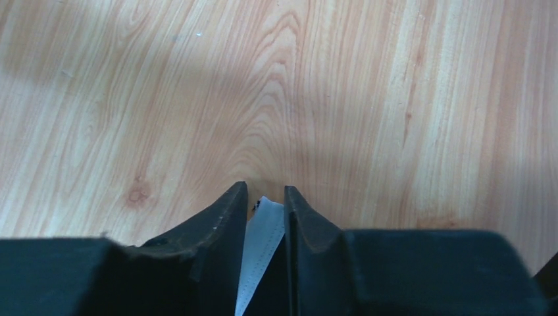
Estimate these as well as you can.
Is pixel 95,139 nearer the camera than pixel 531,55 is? Yes
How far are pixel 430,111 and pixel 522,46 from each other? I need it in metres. The distance is about 0.080m.
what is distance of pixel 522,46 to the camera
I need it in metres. Depth: 0.180m.
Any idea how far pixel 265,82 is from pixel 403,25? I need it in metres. The distance is about 0.094m.
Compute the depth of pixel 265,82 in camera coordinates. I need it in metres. It's 0.161m away.
